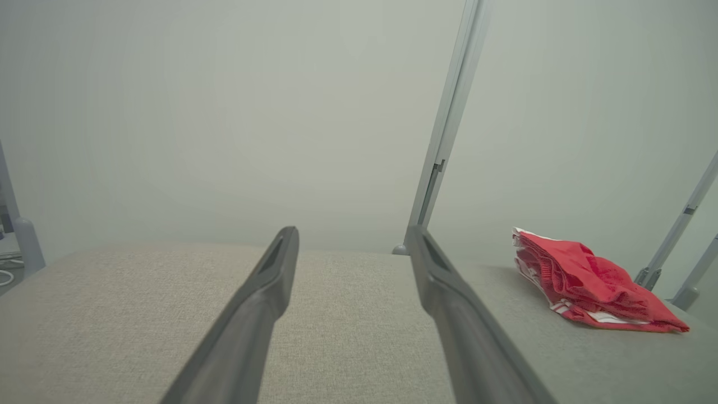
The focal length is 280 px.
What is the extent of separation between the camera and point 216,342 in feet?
0.197

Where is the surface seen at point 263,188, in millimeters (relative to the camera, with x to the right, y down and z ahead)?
(-242, -68, 704)

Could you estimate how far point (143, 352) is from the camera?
0.784ft

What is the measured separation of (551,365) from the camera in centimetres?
29.4

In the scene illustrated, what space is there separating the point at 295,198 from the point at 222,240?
0.229 metres

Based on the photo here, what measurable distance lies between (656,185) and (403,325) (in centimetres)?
115.5

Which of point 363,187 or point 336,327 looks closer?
point 336,327

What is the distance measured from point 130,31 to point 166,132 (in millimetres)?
207

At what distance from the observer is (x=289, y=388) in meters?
0.230

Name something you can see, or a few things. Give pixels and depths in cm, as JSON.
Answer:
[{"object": "red garment", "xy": [583, 280], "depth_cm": 37.5}]

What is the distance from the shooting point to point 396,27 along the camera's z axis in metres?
0.621

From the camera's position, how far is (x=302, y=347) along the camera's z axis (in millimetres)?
269

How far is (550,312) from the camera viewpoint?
38.8 cm

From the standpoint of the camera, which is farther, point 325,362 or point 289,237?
point 325,362

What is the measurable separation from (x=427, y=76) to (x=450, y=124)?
0.136m

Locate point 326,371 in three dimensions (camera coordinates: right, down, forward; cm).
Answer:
(-3.0, 14.3, 25.0)

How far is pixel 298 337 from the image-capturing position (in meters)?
0.280
